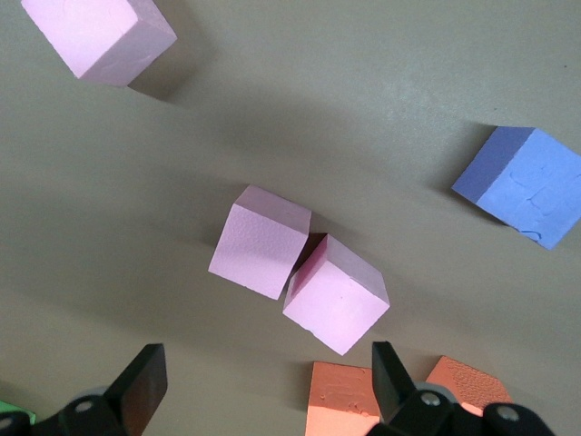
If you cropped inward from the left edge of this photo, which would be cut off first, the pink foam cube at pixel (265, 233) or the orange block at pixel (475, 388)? the pink foam cube
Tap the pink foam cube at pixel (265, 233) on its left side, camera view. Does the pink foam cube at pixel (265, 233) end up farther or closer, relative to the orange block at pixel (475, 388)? closer
